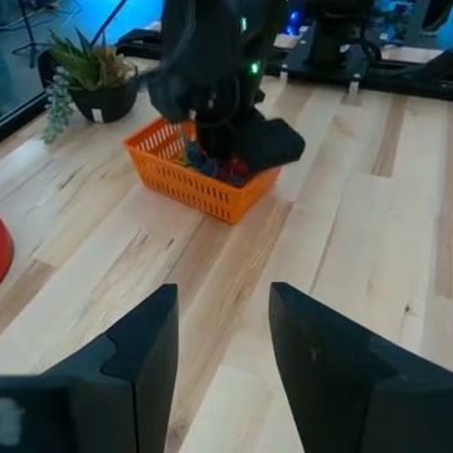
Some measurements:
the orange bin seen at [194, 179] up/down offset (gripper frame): down by 0.034 metres
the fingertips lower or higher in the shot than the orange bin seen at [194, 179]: lower
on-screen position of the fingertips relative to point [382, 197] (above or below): below
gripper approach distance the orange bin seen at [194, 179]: 0.297 metres
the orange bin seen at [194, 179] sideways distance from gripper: left by 0.007 metres
